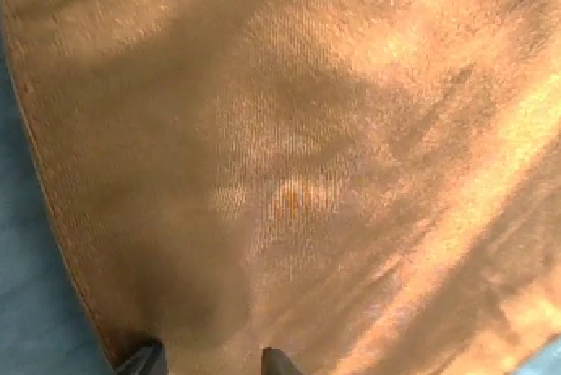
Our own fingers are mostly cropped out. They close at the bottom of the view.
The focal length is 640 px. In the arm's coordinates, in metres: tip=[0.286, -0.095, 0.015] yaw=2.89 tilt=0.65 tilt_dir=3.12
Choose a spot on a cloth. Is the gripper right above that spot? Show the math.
Cloth: pixel (341, 124)
Going straight down, the gripper lands at: (196, 345)
Error right in the picture ≈ 0.040 m
Error up in the picture ≈ 0.045 m
Picture right, in the arm's axes = (cos(yaw), sin(yaw)) = (cos(2.89), sin(2.89)) = (-0.969, 0.249)
Picture up, in the arm's axes = (-sin(yaw), cos(yaw)) = (-0.249, -0.969)
Move = error right × picture right + error up × picture up = 0.040 × (-0.969, 0.249) + 0.045 × (-0.249, -0.969) = (-0.050, -0.034) m
New position = tip + move = (0.286, -0.095) + (-0.050, -0.034) = (0.236, -0.129) m
Length of the move = √((-0.050)² + (-0.034)²) = 0.060 m
Lined up (within 0.02 m)? 0.060 ≥ 0.02, so no
